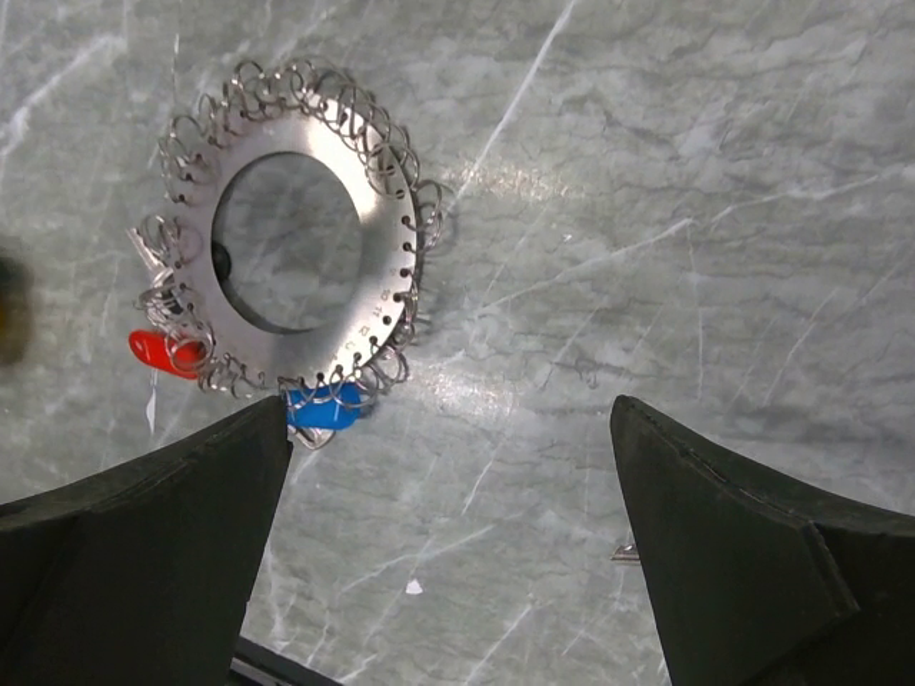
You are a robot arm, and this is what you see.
Sideways adjustment for the red key at pixel (147, 343)? Answer in a sentence.
The horizontal offset in the image from the tool tip to the red key at pixel (147, 343) is 16.9 cm left.
By how much, and which way, is the blue key at pixel (319, 415) off to the side of the gripper? Answer in a sentence.
Relative to the jaws, the side-to-side position of the blue key at pixel (319, 415) is 6.6 cm left.
How far past the fingertips, in the pointing direction, is the blue key at pixel (319, 415)? Answer in a sentence.
The fingertips would come level with the blue key at pixel (319, 415) after a forward move of 6.2 cm.
What's the approach distance from the fingertips to the red key at pixel (147, 343)? Answer in a sentence.
The remaining forward travel before the fingers are even with the red key at pixel (147, 343) is 10.9 cm.
